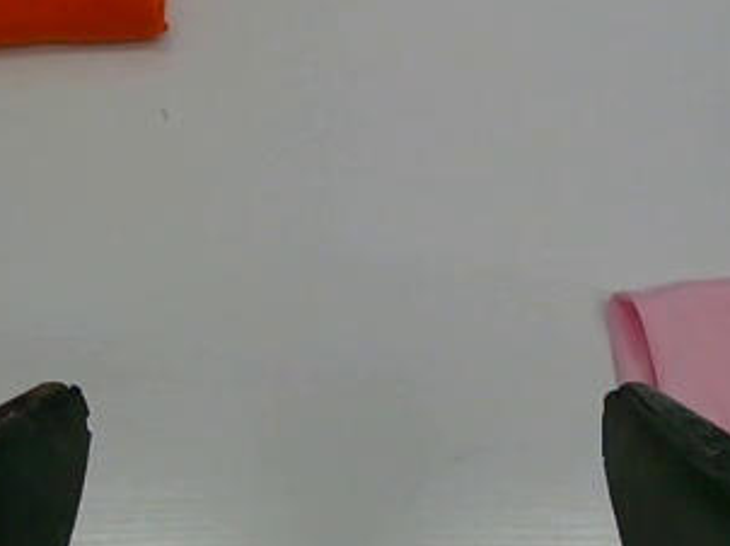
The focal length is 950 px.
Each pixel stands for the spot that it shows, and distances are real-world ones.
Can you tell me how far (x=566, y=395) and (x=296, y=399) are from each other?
11.7 cm

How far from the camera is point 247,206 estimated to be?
0.416 metres

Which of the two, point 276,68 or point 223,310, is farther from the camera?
point 276,68

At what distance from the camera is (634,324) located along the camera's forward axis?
423 millimetres

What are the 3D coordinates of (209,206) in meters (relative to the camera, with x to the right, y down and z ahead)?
(-0.067, -0.029, 0.413)

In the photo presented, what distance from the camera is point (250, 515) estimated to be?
0.364 meters

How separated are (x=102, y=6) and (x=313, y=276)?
15.1cm

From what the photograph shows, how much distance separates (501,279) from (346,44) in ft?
0.452

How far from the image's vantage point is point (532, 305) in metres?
0.419

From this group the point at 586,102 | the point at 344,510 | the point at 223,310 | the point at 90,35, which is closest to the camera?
the point at 344,510

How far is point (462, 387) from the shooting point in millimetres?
399

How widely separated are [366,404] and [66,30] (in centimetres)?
21.2

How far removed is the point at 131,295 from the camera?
392 mm

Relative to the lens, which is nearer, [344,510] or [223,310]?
[344,510]

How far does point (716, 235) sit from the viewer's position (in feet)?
1.479

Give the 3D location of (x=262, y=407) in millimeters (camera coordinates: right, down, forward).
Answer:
(-41, 54, 381)

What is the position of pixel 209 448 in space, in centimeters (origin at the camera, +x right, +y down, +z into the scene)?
(-6.1, 6.9, 37.2)

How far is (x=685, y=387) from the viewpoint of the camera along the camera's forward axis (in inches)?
16.29

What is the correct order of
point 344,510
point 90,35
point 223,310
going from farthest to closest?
point 90,35
point 223,310
point 344,510

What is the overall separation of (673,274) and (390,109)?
0.502ft

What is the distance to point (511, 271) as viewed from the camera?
0.425 meters

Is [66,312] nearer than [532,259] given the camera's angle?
Yes

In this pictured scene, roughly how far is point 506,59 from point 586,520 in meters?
0.227
